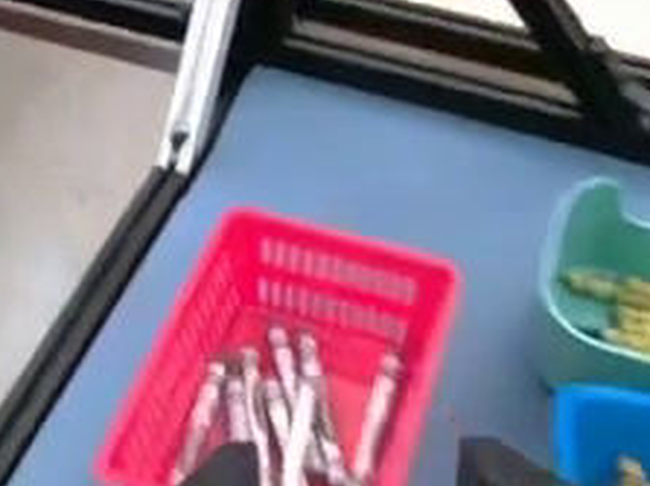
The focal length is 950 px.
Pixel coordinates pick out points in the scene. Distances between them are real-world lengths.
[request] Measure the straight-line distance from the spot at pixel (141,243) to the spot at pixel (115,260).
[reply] 0.7 in
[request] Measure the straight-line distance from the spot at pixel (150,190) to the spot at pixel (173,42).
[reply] 5.1 in
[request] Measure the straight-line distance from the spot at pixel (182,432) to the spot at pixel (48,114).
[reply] 55.8 in
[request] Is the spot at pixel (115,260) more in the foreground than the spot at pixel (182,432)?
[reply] no
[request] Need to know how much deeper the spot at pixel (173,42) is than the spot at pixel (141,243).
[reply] 4.2 in
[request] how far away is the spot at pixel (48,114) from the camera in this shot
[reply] 67.9 in
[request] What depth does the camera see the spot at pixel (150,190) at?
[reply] 20.6 in
